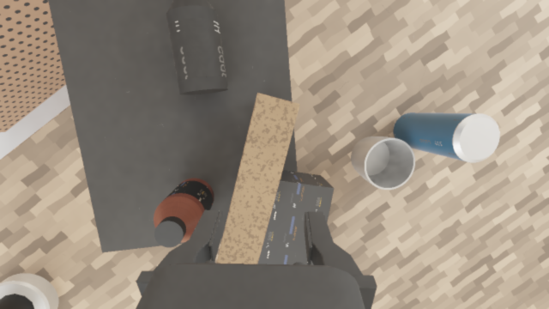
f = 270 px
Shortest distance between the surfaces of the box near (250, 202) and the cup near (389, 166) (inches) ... 5
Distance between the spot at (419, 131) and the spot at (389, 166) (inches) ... 3
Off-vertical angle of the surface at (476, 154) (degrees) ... 90
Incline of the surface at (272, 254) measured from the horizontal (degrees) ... 0
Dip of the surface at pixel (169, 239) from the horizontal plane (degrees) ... 0
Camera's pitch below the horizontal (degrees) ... 80
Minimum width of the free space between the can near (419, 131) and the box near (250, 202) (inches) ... 7
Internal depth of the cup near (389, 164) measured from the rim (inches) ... 2
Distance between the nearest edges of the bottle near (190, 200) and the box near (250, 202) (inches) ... 1
